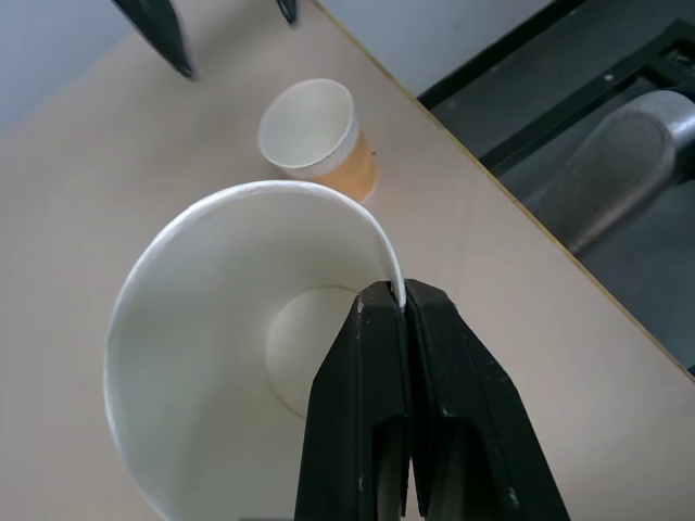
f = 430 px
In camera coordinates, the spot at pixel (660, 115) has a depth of 39 cm.
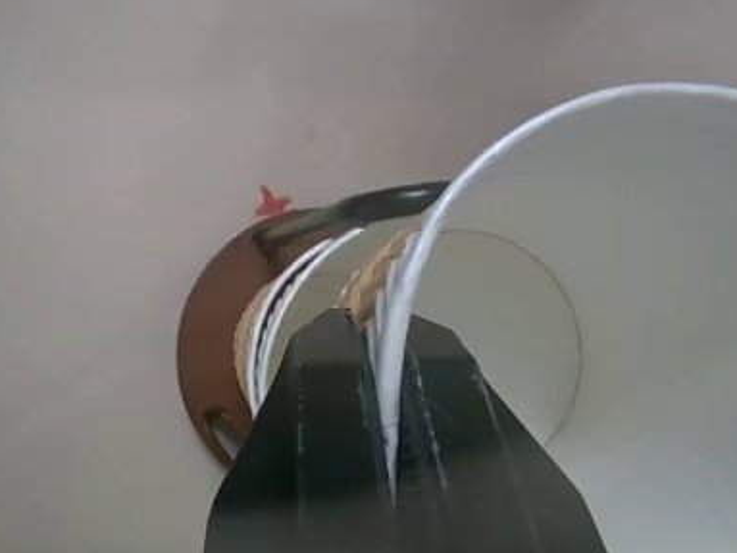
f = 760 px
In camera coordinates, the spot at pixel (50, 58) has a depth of 26 cm.
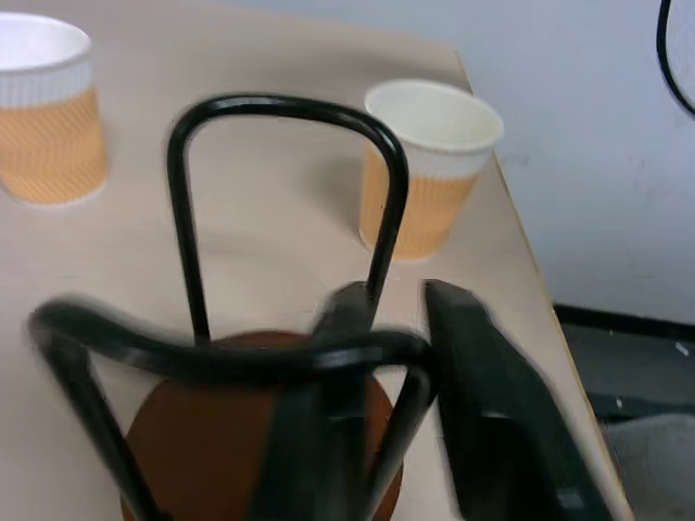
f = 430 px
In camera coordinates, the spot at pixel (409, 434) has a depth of 9 cm.
